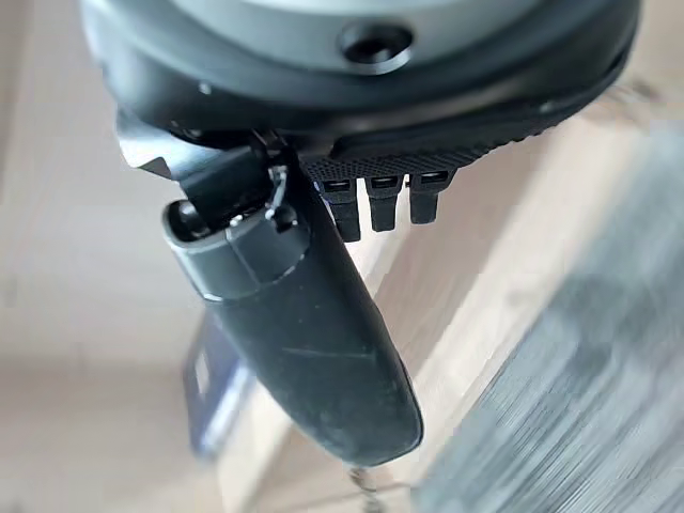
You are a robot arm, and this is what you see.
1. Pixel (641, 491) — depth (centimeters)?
The depth is 45.0 centimeters.
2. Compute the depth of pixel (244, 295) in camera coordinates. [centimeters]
The depth is 6.3 centimeters.
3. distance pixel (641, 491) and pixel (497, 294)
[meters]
Around 0.339 meters.
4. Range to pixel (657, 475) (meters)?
It's roughly 0.442 meters from the lens.
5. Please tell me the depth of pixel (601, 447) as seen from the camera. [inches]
Roughly 19.7 inches from the viewpoint.
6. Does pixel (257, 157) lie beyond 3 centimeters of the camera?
Yes
